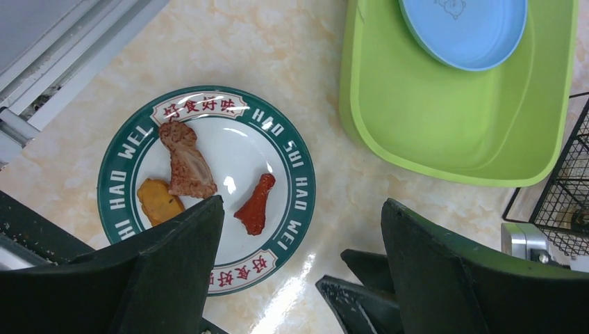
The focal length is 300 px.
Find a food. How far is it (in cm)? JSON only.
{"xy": [193, 182], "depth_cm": 28.3}
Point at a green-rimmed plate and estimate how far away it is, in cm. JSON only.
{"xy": [250, 144], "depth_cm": 31.2}
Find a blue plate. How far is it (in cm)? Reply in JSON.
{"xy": [467, 31], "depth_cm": 39.4}
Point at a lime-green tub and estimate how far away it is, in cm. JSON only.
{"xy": [462, 125], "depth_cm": 40.2}
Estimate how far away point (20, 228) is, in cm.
26.4
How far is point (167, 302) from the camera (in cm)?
8.8
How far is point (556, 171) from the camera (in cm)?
40.0
